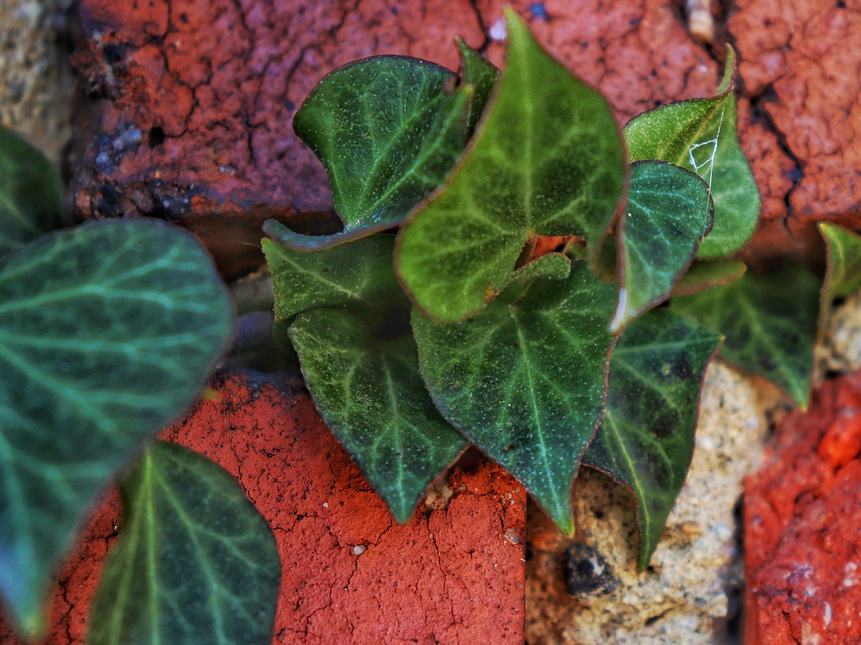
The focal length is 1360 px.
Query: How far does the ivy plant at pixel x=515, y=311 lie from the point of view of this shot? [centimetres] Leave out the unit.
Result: 16.4
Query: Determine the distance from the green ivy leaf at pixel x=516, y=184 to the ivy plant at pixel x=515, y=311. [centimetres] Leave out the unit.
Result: 2.4
